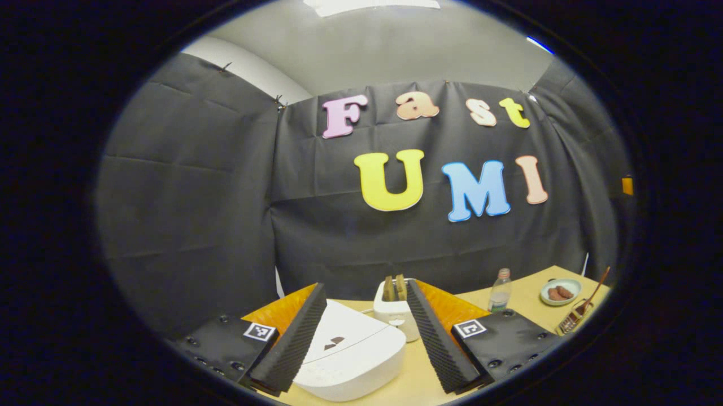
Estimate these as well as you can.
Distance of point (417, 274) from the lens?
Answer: Around 78.2 cm.
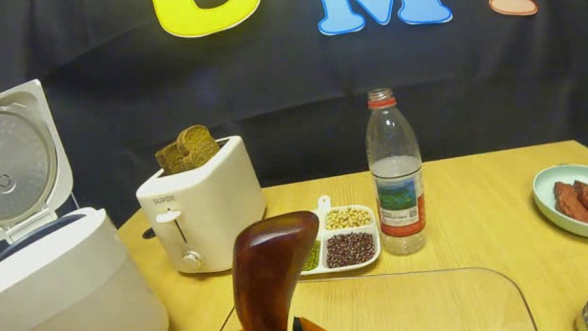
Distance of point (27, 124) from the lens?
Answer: Around 33.1 cm.
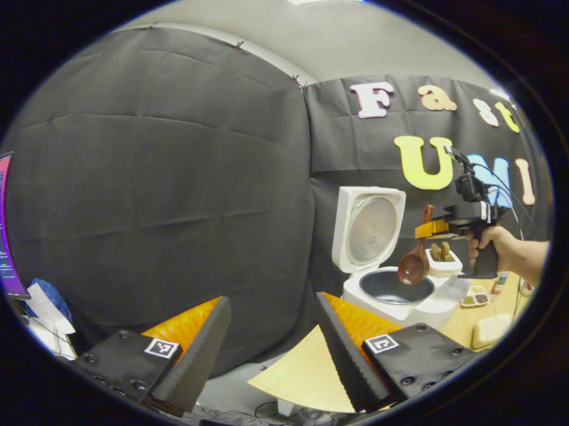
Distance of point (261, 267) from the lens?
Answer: Around 88.3 cm.
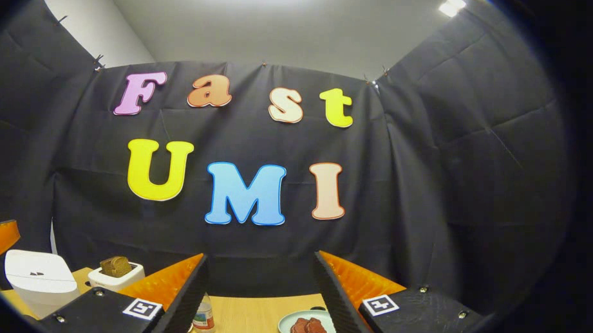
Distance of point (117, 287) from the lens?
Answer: Around 29.6 cm.
